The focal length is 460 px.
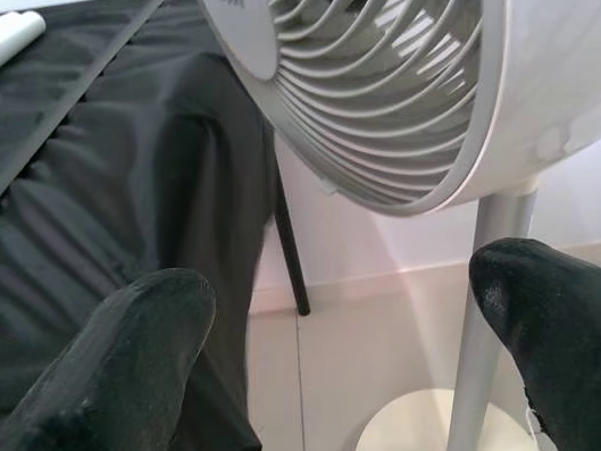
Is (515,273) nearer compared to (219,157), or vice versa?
(515,273)

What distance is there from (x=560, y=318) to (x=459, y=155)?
0.358ft

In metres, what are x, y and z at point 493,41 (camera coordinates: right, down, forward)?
(0.051, -0.049, 0.121)

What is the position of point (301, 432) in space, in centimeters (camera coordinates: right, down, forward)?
(0.2, 38.2, 82.8)

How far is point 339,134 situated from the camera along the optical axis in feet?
0.830

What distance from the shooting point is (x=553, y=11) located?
0.115 metres

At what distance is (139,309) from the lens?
76mm

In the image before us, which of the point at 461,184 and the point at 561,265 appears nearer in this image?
the point at 561,265

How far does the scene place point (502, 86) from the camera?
132 mm

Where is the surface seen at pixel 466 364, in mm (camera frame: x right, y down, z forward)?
(187, 156, 505)

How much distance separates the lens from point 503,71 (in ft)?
0.412

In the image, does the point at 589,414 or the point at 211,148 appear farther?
the point at 211,148

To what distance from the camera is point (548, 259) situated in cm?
8.2

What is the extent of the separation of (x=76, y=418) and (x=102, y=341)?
0.014m

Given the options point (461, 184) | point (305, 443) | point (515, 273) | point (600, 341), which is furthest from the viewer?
point (305, 443)

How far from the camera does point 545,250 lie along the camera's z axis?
3.40 inches

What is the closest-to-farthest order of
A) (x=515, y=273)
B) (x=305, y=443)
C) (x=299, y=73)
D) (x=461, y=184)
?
1. (x=515, y=273)
2. (x=461, y=184)
3. (x=299, y=73)
4. (x=305, y=443)

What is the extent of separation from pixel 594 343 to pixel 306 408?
0.849 meters

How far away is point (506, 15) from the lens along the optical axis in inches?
4.47

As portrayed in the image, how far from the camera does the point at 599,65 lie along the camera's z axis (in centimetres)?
13.5

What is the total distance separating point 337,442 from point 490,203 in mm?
619
